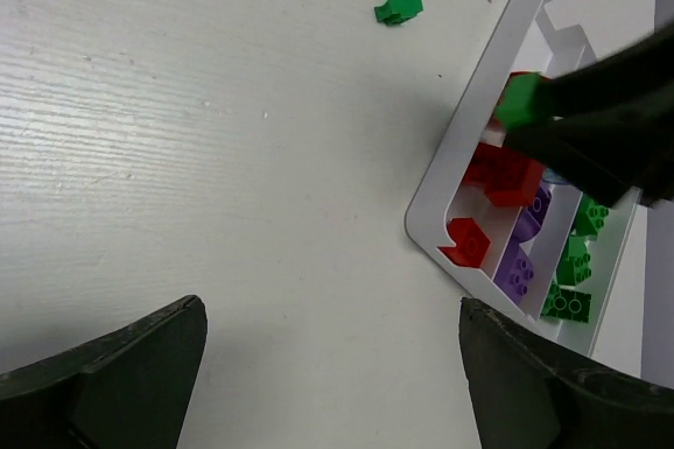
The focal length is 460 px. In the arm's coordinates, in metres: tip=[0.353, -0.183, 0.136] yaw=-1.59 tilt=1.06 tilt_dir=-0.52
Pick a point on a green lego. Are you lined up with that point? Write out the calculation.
Green lego: at (404, 4)
Spot straight below the gripper: (188, 285)
Offset right in the picture ~ 0.135 m
Offset up in the picture ~ 0.184 m
Picture right, in the arm's axes = (cos(yaw), sin(yaw)) = (cos(-1.59), sin(-1.59)) = (-0.019, -1.000)
Picture up, in the arm's axes = (-sin(yaw), cos(yaw)) = (1.000, -0.019)
Move = offset right * picture right + offset up * picture up = 0.135 * (-0.019, -1.000) + 0.184 * (1.000, -0.019) = (0.181, -0.138) m
Goal = tip + move = (0.353, -0.183) + (0.181, -0.138) = (0.534, -0.321) m
Length of the move = sqrt(0.181**2 + (-0.138)**2) = 0.228 m
Lined up (within 0.02 m)? 0.228 >= 0.02, so no
